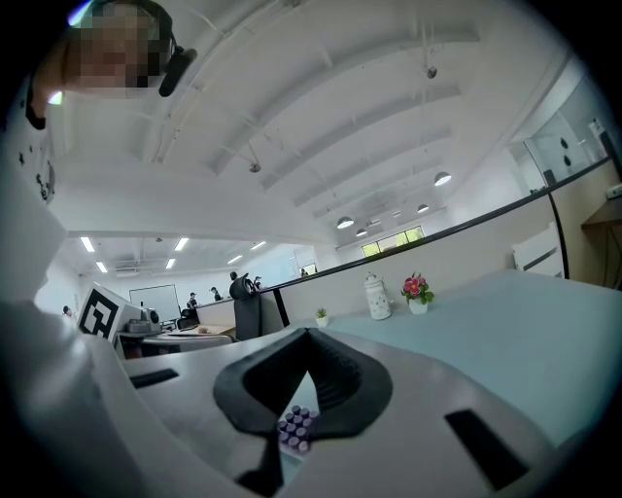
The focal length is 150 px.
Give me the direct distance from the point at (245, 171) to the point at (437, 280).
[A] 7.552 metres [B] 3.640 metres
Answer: B
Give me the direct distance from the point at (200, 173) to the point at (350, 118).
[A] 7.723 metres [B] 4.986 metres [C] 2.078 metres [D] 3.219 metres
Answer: D
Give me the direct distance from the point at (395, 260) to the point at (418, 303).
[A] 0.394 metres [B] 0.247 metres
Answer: B
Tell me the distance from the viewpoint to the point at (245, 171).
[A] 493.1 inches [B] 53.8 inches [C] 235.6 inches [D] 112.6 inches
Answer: D
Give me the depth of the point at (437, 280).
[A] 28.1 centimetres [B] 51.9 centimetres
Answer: B
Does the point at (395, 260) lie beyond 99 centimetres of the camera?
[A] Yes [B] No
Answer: B
